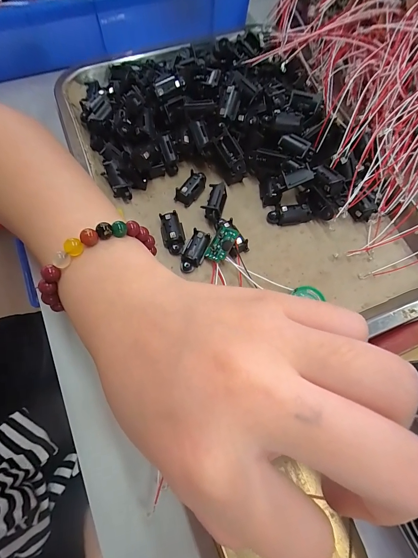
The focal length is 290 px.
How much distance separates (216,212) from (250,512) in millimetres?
204

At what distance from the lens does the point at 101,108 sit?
0.848 feet

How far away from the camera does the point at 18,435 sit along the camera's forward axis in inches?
11.58

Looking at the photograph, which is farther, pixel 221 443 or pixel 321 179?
pixel 321 179

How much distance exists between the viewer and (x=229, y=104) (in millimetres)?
242

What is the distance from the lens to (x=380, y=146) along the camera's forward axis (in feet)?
0.80

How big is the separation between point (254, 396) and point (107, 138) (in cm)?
26.0

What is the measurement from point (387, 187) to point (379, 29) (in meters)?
0.15

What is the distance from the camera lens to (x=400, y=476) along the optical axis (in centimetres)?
6.3

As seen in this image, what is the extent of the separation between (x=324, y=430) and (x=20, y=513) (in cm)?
27.7

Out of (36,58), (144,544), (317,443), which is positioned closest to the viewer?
(317,443)

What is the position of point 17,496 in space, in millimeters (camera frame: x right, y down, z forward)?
(-151, 171, 227)

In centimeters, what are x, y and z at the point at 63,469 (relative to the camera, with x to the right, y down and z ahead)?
(-15.6, 20.4, 30.9)

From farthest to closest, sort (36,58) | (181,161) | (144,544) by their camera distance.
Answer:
(36,58) → (181,161) → (144,544)

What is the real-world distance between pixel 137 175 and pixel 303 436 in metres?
0.23

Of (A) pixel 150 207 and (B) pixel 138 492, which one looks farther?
(A) pixel 150 207

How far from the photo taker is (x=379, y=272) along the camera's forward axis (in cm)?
23.6

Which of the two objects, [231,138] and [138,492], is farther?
[231,138]

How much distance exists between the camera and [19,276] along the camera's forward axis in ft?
3.66

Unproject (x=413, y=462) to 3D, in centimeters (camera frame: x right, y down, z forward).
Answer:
(4.5, 4.0, 6.4)

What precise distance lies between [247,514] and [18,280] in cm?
128.8

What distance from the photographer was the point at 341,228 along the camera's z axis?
25.1cm

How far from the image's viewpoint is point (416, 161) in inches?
9.41
